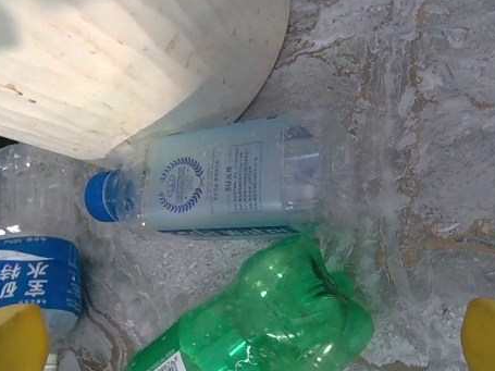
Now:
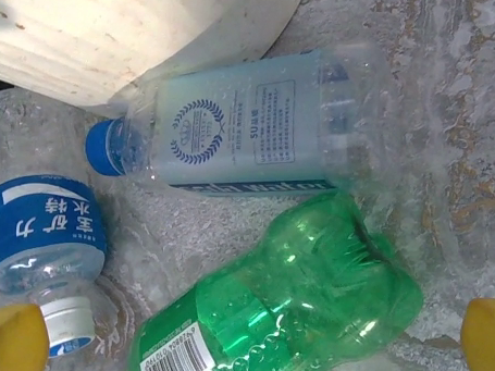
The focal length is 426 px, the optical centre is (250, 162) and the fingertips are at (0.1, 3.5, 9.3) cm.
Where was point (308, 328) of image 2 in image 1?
[273, 354]
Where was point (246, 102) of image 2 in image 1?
[221, 160]
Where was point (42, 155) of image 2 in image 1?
[44, 203]
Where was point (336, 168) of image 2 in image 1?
[297, 215]
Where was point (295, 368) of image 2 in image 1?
out of view
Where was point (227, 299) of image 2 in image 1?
[205, 331]
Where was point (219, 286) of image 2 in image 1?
[198, 320]
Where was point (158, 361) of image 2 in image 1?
out of view
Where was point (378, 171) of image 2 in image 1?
[332, 217]
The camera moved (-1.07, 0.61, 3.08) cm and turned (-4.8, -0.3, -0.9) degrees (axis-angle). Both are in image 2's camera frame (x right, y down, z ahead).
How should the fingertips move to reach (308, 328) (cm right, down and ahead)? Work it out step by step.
Same point in image 1: (273, 354)
Lens distortion: small
Corrected for the turn = (273, 354) rotated by (4.8, 0.3, 0.9) degrees = (272, 313)
Disparity in x = 272 - 308 = -36 px
Pixels from centre = 272 - 250 = 22 px
Depth = (focal length · move right - pixels from centre · move ahead) / disparity = (426 · (-1.07) - 22 · 3.08) / (-36) = (-455.82 - 67.76) / (-36) = -523.58 / (-36) = 14.5 cm
Right of the camera = (x - centre x) · depth / focal length = (308 - 250) · 14.5 / 426 = 2.0 cm
Down from the camera = (y - centre y) · depth / focal length = (328 - 162) · 14.5 / 426 = 5.7 cm
Offset = (right, down, depth) - fingertips = (2.0, 5.7, 14.5) - (0.1, 3.5, 9.3) = (1.9, 2.2, 5.2) cm
Between the fingers? no
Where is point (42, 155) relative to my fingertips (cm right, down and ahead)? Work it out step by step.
Same point in image 1: (44, 203)
Lens distortion: small
Corrected for the turn = (44, 203) rotated by (4.8, 0.3, 0.9) degrees = (47, 164)
Disparity in y = 164 - 155 = 9 px, too small to triangulate
Depth by eye ≈ 27.5 cm
Right of the camera = (x - centre x) · depth / focal length = (42 - 250) · 27.5 / 426 = -13.4 cm
Down from the camera = (y - centre y) · depth / focal length = (155 - 162) · 27.5 / 426 = -0.5 cm
Offset = (right, down, depth) - fingertips = (-13.4, -0.5, 27.5) - (0.1, 3.5, 9.3) = (-13.5, -4.0, 18.2) cm
Between the fingers? no
